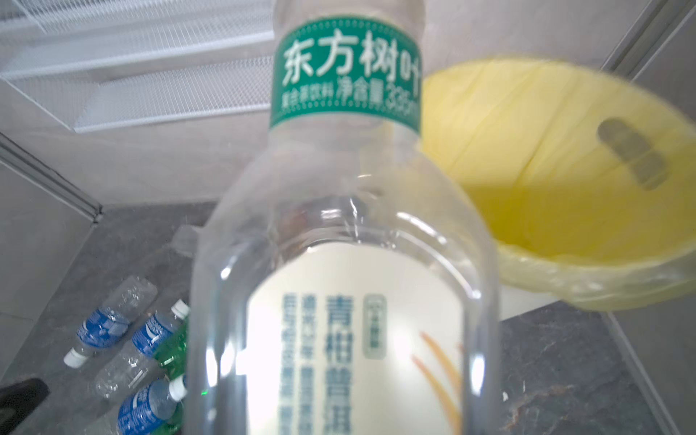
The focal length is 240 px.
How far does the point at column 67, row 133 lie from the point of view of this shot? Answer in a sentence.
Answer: The camera sees the point at column 67, row 133 at a depth of 0.527 meters.
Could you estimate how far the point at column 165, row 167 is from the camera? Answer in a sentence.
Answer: The estimated depth of the point at column 165, row 167 from the camera is 0.597 meters.
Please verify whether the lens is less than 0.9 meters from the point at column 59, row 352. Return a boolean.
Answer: True
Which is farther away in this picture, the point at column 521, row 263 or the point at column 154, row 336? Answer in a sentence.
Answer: Between the point at column 521, row 263 and the point at column 154, row 336, the one lying at greater depth is the point at column 154, row 336.
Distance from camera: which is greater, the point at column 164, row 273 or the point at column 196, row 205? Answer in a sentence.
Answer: Ranking the point at column 164, row 273 and the point at column 196, row 205 by depth, the farther comes out as the point at column 196, row 205.
